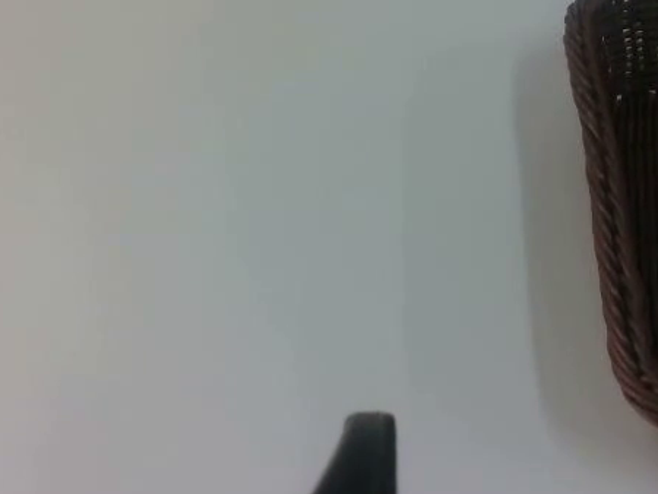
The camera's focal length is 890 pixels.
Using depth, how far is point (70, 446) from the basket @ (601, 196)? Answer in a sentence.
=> The distance is about 28 cm.
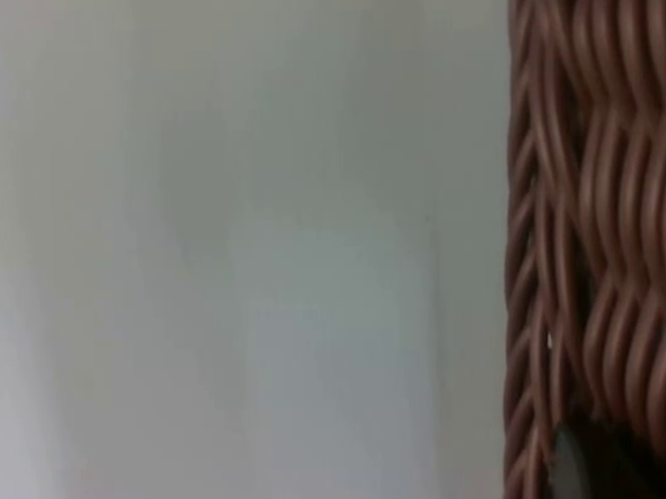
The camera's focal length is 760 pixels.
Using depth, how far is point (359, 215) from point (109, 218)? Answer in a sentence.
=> The distance is about 7 cm.
